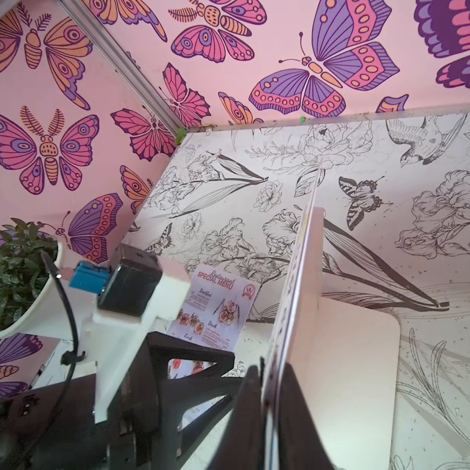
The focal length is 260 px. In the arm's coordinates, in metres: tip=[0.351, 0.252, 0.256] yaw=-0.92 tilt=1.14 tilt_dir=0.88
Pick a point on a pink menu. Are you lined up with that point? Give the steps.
Pink menu: pixel (219, 302)
Going straight down, the gripper lands at: (371, 415)
Gap right in the picture ≈ -0.203 m
Gap up in the picture ≈ 0.144 m
Picture right, in the arm's axes = (cos(yaw), sin(yaw)) = (cos(-0.92), sin(-0.92)) = (0.606, -0.796)
Picture up, in the arm's axes = (-sin(yaw), cos(yaw)) = (0.796, 0.606)
Move = gap right × picture right + gap up × picture up = -0.203 × (0.606, -0.796) + 0.144 × (0.796, 0.606) = (-0.008, 0.249) m
Target = tip + move = (0.351, 0.252) + (-0.008, 0.249) = (0.343, 0.501) m
Length of the move = √((-0.008)² + 0.249²) = 0.249 m
Lined up (within 0.02 m)? 0.249 ≥ 0.02, so no
